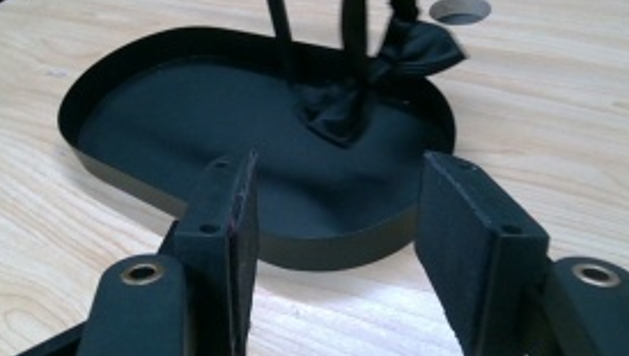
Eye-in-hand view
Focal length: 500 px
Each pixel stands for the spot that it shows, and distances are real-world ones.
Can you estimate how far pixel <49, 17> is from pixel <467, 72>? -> approx. 0.464 m
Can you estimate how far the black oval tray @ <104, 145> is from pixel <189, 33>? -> approx. 0.119 m
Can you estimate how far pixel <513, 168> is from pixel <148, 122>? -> approx. 0.259 m
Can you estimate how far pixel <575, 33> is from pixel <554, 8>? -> approx. 0.038 m
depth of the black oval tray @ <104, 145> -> approx. 0.367 m
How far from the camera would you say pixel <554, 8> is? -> approx. 0.398 m
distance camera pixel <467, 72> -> approx. 0.359 m
